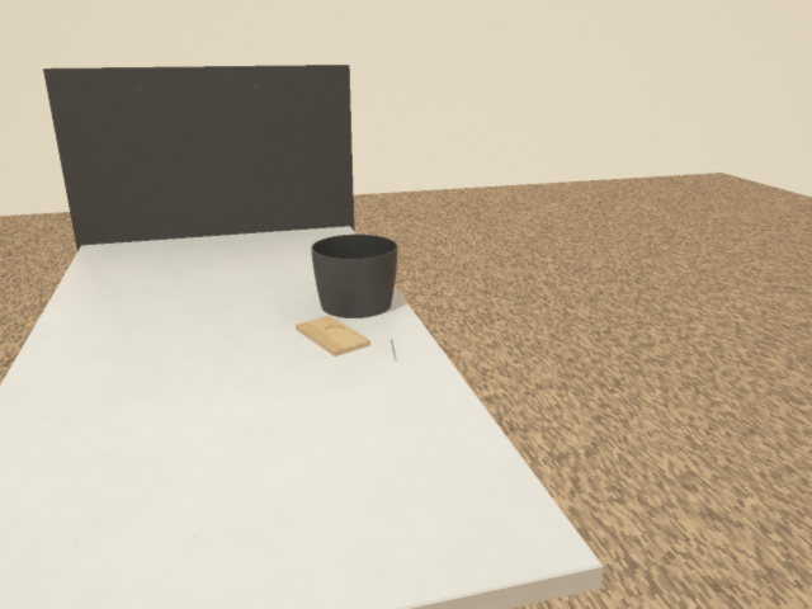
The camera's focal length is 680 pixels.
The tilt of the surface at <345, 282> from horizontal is 85°.
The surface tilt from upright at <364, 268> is 3°.
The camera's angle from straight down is 68°.
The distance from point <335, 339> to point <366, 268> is 14 centimetres.
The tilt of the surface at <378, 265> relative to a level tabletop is 87°.
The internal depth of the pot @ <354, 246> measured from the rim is 10 centimetres.
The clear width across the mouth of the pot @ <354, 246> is 15 centimetres.
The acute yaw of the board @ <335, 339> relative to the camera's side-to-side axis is 54°.
